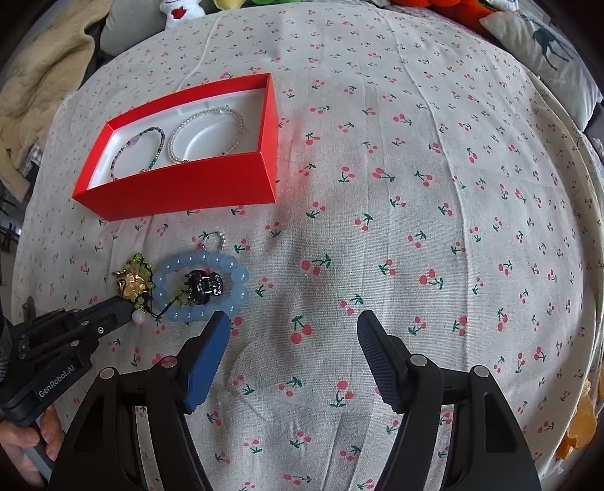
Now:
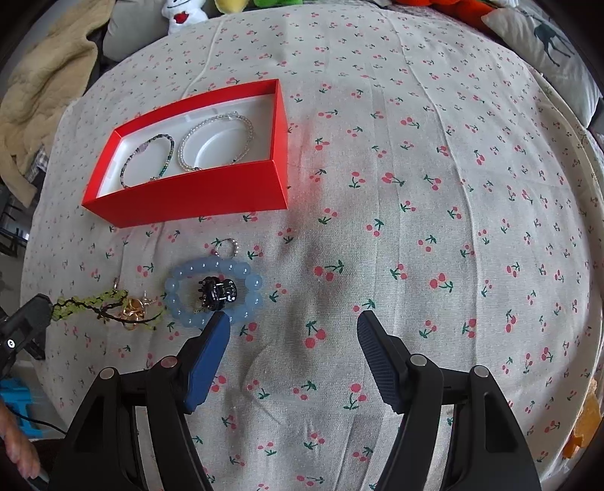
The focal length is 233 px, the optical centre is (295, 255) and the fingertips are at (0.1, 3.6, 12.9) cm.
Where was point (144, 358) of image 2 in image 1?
[132, 352]
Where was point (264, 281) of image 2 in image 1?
[251, 275]
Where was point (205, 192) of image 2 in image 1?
[193, 184]
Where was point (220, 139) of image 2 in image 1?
[210, 133]
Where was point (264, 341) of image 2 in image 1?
[250, 336]
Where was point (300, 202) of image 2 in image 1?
[288, 196]
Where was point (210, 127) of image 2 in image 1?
[200, 121]
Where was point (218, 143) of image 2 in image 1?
[208, 136]
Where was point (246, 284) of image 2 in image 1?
[232, 278]
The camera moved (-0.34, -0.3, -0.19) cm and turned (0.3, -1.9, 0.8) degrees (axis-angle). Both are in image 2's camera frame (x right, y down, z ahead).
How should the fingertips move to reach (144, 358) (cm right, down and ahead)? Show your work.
Same point in image 1: (132, 352)
Lens distortion: too large to triangulate
Depth ≈ 14.6 cm
Right of the camera ≈ -12.4 cm
Down from the camera ≈ 8.4 cm
From the fingertips = (right, down, depth) - fingertips = (-12.4, 8.4, 14.6) - (0.1, 3.6, 12.9) = (-12.5, 4.8, 1.7) cm
Between the fingers? no
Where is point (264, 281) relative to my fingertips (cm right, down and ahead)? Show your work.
Same point in image 1: (251, 275)
Lens distortion: small
Corrected for the turn = (251, 275) rotated by (-0.3, 1.9, -0.8) degrees = (259, 277)
Parallax in x = 259 - 264 = -5 px, too small to triangulate
Depth ≈ 15.6 cm
Right of the camera = (x - centre x) × depth / focal length = (264 - 295) × 15.6 / 233 = -2.1 cm
Down from the camera = (y - centre y) × depth / focal length = (281 - 255) × 15.6 / 233 = 1.7 cm
From the fingertips = (right, down, depth) - fingertips = (-2.1, 1.7, 15.6) - (0.1, 3.6, 12.9) = (-2.2, -1.9, 2.7) cm
Between the fingers? no
